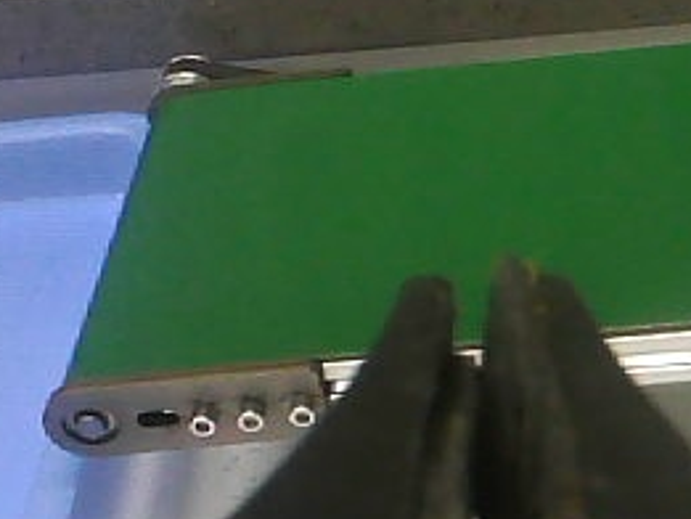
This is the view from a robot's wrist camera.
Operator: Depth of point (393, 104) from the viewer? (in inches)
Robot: About 18.9 in.
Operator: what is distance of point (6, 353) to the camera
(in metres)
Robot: About 0.517 m.
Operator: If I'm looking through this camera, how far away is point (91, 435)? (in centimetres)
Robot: About 40.4 cm.
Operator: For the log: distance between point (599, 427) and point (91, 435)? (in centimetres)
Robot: About 32.8 cm.
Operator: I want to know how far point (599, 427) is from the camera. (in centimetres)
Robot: About 9.1 cm.
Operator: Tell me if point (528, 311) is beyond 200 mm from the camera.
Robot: Nope.
